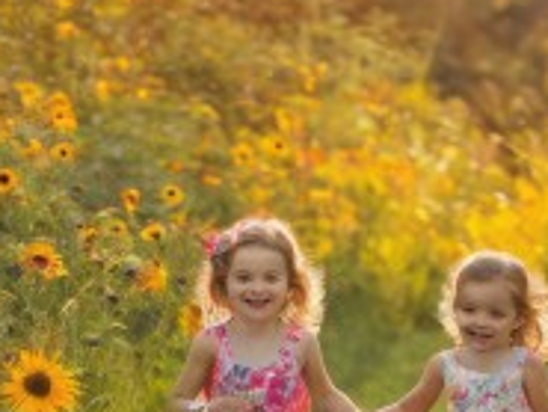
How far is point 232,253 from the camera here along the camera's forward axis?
14.4 feet

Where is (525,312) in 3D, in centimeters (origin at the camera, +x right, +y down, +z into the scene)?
(66, 28, 442)

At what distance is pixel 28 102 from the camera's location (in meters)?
7.10

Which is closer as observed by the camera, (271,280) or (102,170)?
(271,280)

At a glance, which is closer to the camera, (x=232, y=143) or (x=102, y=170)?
(x=102, y=170)

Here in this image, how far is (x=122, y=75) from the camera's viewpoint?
31.3ft

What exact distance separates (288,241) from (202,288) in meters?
0.27

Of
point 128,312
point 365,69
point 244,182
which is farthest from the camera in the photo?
point 365,69

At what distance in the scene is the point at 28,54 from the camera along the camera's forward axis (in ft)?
28.5

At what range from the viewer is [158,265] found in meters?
5.56

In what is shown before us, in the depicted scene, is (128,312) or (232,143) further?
(232,143)

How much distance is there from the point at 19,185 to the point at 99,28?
3.92 metres

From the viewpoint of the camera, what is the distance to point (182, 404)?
4.27m

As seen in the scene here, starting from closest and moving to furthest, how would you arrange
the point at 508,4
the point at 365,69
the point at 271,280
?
the point at 271,280
the point at 365,69
the point at 508,4

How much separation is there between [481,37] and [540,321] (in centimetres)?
2041

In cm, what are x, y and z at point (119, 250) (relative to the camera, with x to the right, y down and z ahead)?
(-53, 15, 593)

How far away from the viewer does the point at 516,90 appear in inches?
872

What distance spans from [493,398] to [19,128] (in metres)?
2.73

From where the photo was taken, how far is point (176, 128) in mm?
9011

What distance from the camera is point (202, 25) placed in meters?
11.0

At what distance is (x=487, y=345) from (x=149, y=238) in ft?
5.91

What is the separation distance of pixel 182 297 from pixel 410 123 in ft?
21.3

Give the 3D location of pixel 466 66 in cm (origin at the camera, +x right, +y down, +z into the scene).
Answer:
(260, -187, 2313)
